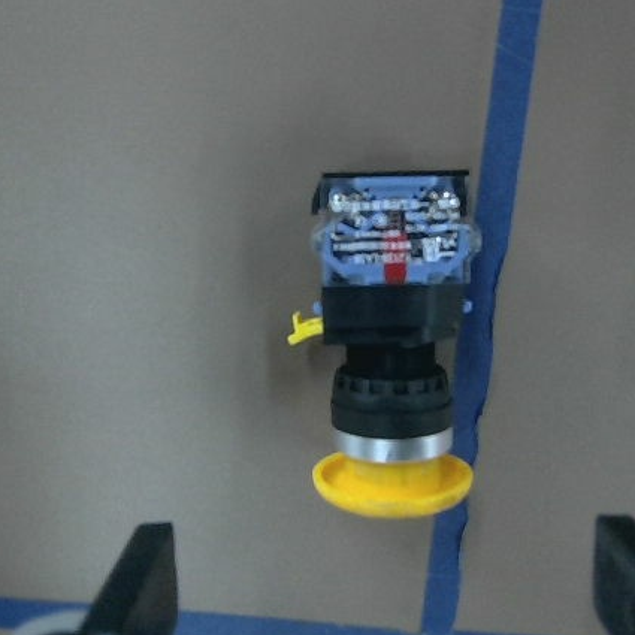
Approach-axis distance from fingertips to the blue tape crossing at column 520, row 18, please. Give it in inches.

0.9 inches

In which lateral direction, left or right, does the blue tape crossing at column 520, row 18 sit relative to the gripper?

Right

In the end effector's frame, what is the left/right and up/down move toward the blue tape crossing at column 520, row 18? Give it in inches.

1.4 inches to the right and 4.8 inches up

